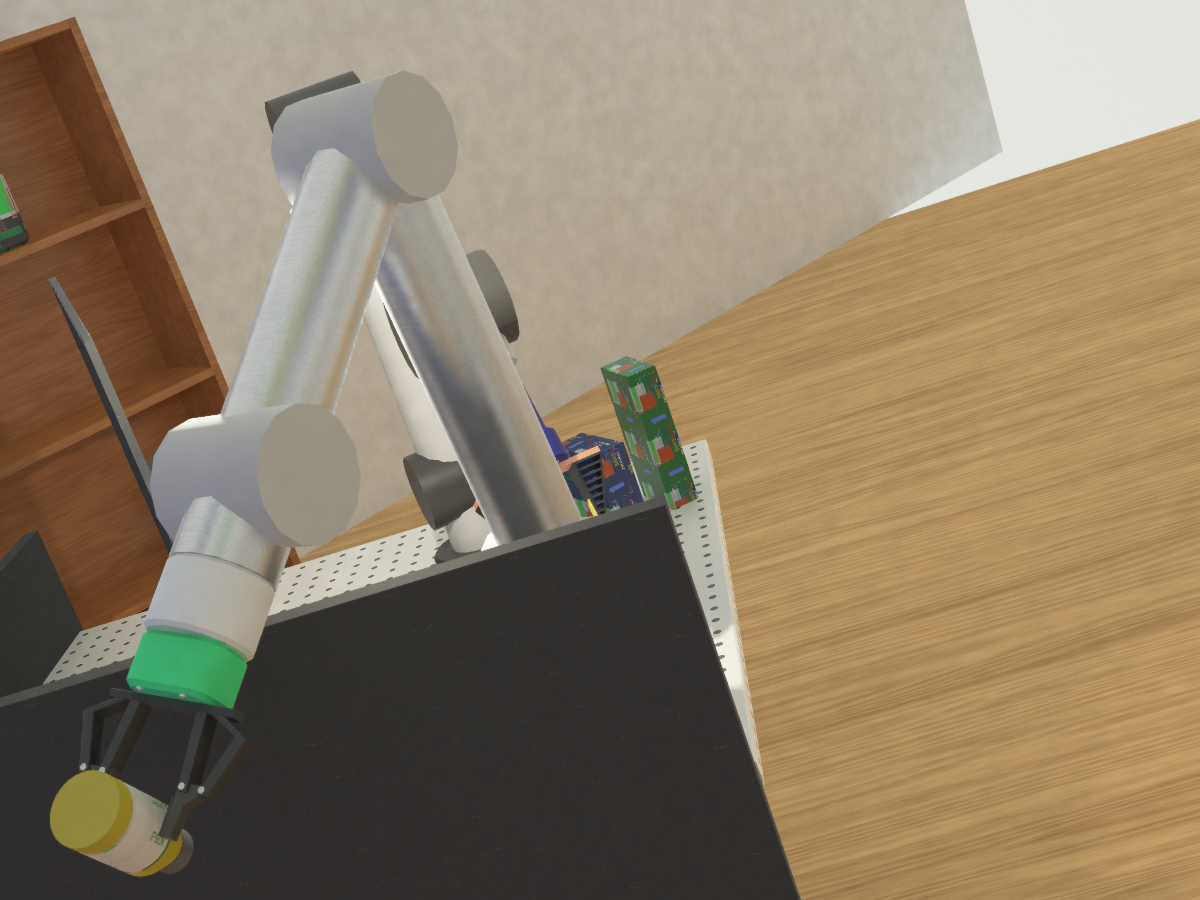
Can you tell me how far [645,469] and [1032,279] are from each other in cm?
314.6

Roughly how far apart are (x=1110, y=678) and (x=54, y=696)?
6.440ft

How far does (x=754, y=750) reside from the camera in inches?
56.63

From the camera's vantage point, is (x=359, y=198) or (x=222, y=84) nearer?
(x=359, y=198)

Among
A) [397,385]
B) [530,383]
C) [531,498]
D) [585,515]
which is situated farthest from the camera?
[530,383]

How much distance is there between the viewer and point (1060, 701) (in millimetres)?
2747

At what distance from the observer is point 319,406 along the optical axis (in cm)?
115.8

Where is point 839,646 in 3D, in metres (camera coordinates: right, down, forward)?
(0.444, 0.364, 3.175)

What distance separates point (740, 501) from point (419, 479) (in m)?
2.135

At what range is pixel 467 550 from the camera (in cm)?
201.4

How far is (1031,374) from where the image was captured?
13.759 ft

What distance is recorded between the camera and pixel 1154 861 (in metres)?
2.295

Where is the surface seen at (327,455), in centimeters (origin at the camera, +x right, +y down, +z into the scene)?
(-18.5, 0.4, 116.0)

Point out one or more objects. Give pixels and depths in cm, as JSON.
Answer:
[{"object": "bottle", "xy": [116, 825], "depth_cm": 103.1}]

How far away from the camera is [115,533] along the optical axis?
2.905 metres

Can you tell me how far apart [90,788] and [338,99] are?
21.20 inches

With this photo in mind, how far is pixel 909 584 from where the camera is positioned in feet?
10.903

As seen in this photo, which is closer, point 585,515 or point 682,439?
point 585,515
